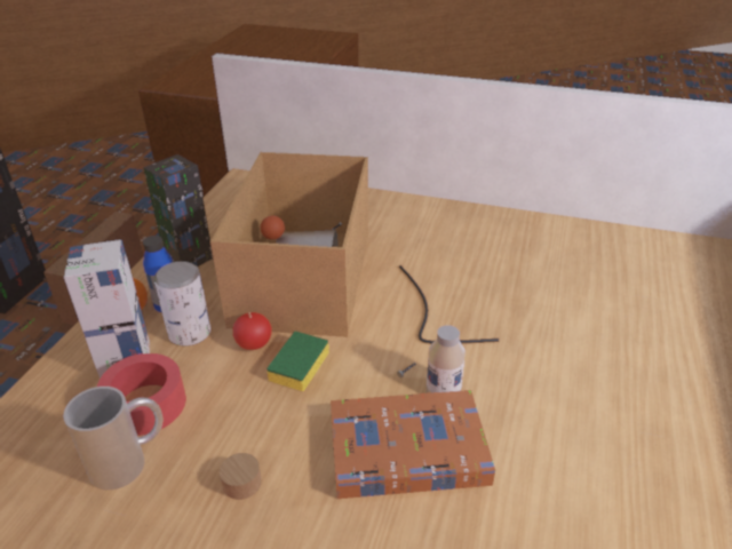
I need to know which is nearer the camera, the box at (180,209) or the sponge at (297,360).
The sponge.
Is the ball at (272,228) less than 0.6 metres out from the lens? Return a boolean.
False
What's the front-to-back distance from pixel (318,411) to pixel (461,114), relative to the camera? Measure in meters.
Roughly 0.360 metres.
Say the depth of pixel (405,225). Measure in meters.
Roughly 1.308 metres.
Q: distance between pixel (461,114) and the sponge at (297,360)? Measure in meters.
Roughly 0.614 metres.
